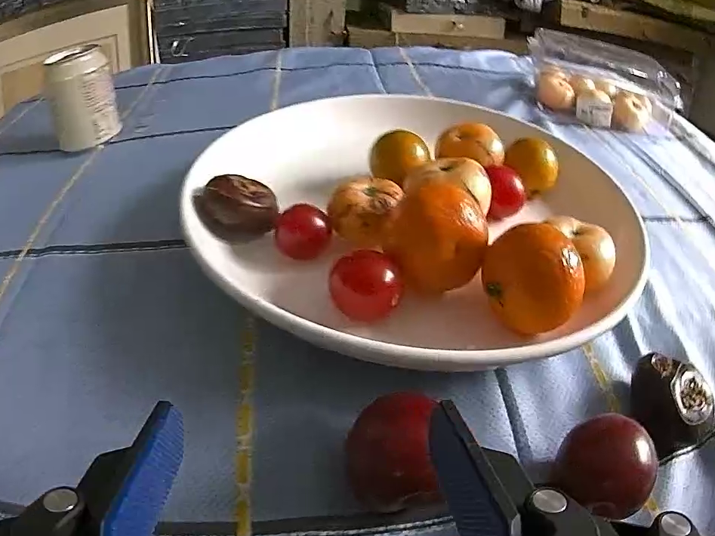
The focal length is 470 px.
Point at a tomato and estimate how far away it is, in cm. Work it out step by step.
Pixel: (365, 284)
Edges: (350, 253), (380, 319)
Apparent span = sqrt((380 - 350)**2 + (319 - 253)**2) = 72 px
Actual span ~ 2.9 cm
Depth = focal length * actual span / apparent span = 470 * 2.9 / 72 = 18.9 cm
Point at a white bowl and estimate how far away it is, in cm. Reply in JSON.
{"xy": [303, 149], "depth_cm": 30.8}
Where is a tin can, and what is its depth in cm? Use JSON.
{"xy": [80, 90], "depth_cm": 33.5}
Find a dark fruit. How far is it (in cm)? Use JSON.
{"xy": [605, 469], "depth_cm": 12.0}
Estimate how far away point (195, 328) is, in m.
0.214
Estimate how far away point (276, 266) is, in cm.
22.7
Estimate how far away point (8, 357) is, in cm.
20.1
